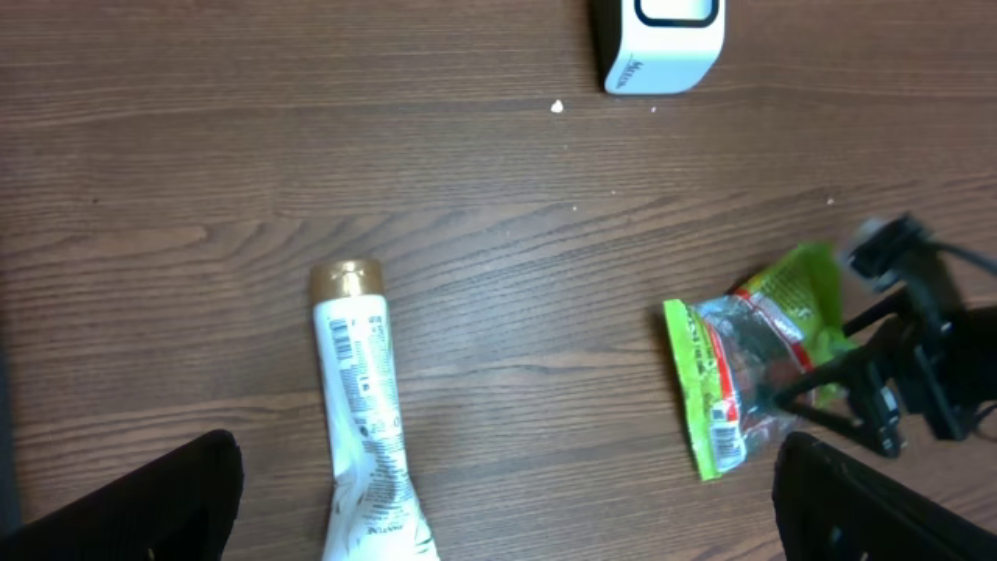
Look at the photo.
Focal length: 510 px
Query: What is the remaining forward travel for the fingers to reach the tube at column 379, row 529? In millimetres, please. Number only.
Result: 137
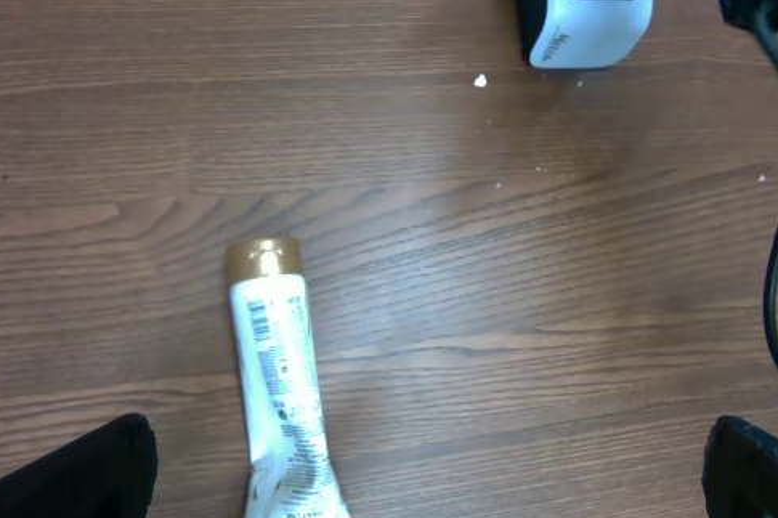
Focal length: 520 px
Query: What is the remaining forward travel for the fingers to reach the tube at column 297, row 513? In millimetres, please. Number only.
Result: 137
